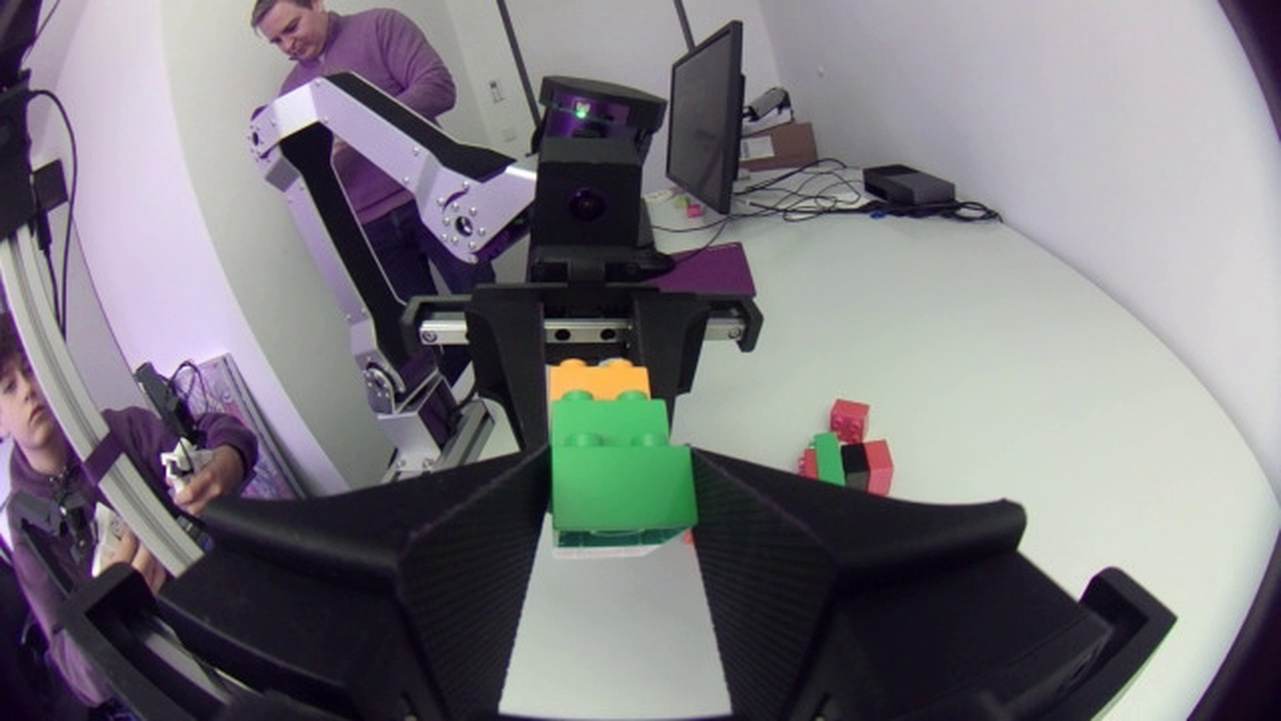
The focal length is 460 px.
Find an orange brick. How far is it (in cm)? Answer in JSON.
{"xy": [597, 375], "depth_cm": 14.4}
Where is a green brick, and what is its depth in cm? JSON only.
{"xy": [623, 471], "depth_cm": 10.0}
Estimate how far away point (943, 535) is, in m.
0.04
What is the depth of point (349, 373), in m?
1.32
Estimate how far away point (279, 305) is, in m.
1.07
